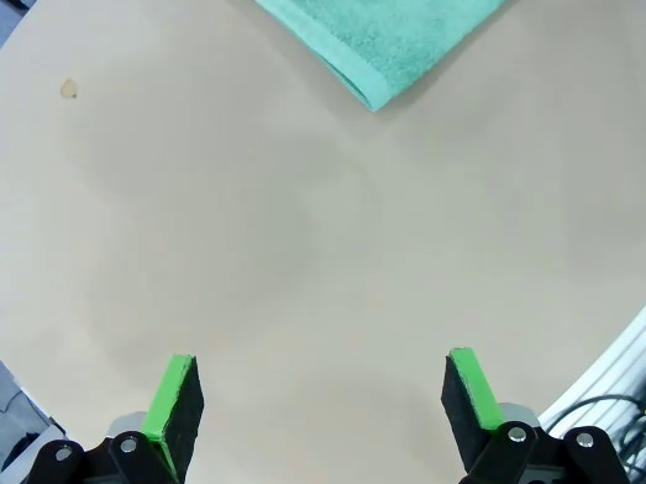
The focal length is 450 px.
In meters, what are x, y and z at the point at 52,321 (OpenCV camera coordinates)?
(-0.245, 0.072, 0.351)

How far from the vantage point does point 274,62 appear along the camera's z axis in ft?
1.039

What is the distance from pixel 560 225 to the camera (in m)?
0.330

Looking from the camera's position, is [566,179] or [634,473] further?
[634,473]

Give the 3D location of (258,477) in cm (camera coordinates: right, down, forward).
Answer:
(-5.9, 21.4, 36.8)

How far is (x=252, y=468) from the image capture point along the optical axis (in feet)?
1.201

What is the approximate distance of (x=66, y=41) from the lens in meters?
0.315

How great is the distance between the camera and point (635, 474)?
51.2cm

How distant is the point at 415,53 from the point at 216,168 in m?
0.174

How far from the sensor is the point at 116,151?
32.8 cm

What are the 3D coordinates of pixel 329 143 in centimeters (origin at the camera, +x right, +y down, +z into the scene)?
(0.5, -7.2, 32.5)

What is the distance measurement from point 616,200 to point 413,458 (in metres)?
0.288

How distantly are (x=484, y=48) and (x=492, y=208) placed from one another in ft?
0.412

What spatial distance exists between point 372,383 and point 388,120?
0.681 feet

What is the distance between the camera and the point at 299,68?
31.7 centimetres

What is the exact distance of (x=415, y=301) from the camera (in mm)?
341

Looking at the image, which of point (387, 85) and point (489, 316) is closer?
point (387, 85)

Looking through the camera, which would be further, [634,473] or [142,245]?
[634,473]

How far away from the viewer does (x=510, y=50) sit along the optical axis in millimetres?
311

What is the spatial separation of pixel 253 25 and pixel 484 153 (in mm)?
202
